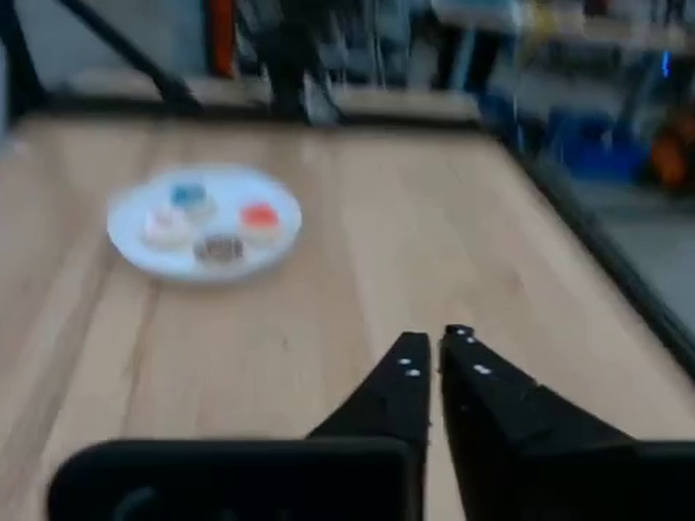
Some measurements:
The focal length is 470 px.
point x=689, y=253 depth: 205.8cm.
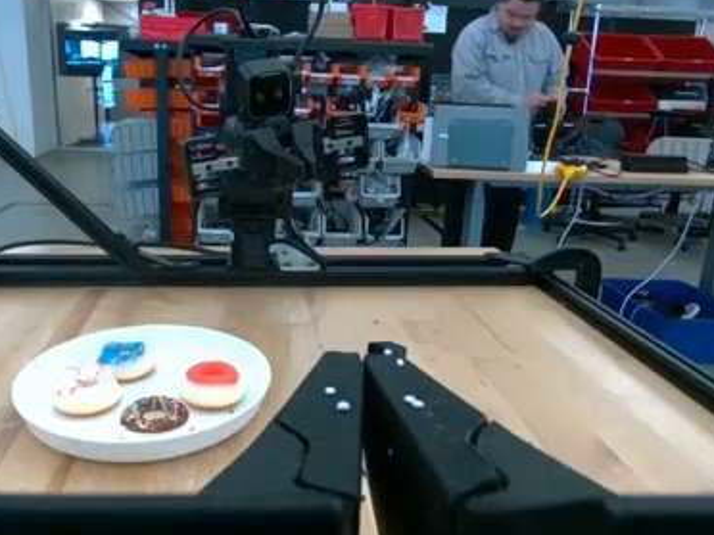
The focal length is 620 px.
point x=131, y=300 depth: 67.8cm.
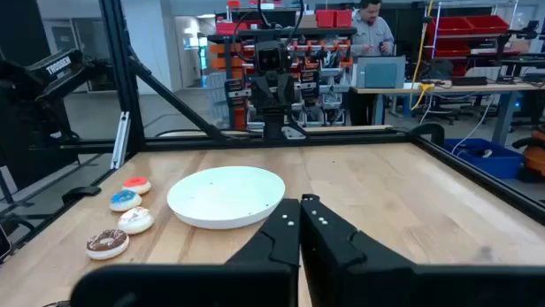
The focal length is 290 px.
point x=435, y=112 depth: 351.1cm.
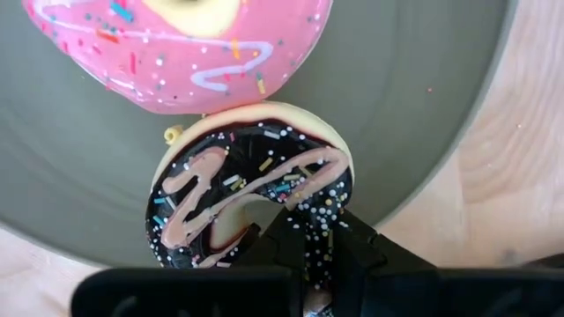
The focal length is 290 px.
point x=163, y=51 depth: 7.6cm.
